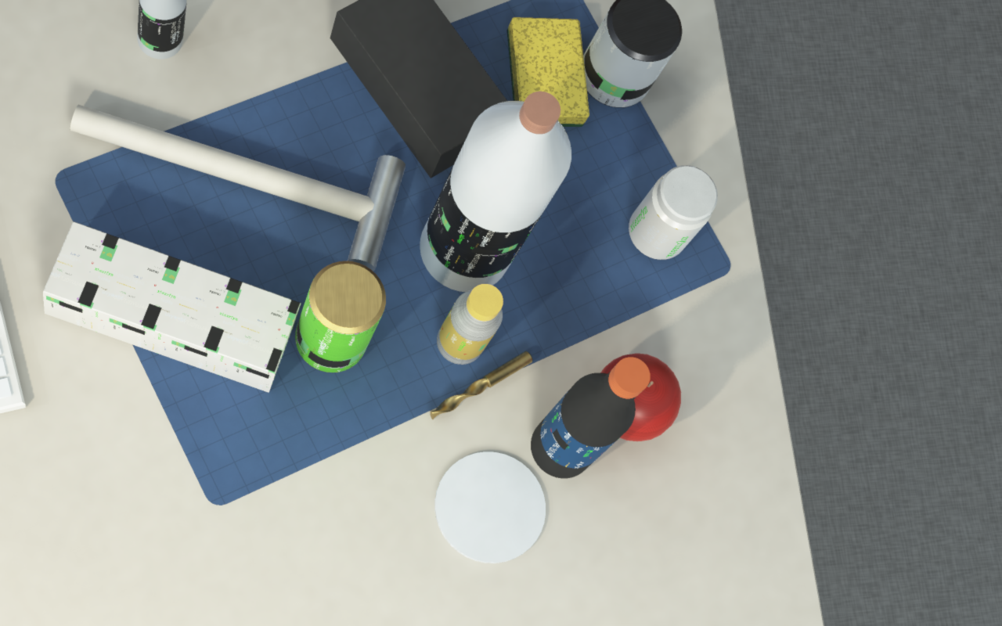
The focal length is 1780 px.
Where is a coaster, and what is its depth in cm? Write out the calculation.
Pixel: (490, 507)
Edge pixels: (454, 463), (525, 551)
Apparent size = sqrt((525 - 454)^2 + (551 - 463)^2) = 113 px
Actual size: about 10.1 cm
Distance from the camera = focal length * actual size / apparent size = 1780 * 10.1 / 113 = 159.1 cm
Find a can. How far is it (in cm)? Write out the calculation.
Pixel: (340, 316)
Edge pixels: (305, 301), (373, 333)
Apparent size = sqrt((373 - 305)^2 + (333 - 301)^2) = 75 px
Actual size: about 6.4 cm
Distance from the camera = focal length * actual size / apparent size = 1780 * 6.4 / 75 = 151.9 cm
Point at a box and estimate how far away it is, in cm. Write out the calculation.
Pixel: (416, 74)
Edge pixels: (375, 102), (462, 40)
Apparent size = sqrt((462 - 375)^2 + (102 - 40)^2) = 107 px
Actual size: about 10.1 cm
Distance from the camera = focal length * actual size / apparent size = 1780 * 10.1 / 107 = 168.0 cm
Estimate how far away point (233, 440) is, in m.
1.576
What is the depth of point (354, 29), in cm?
167.0
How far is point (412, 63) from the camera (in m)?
1.671
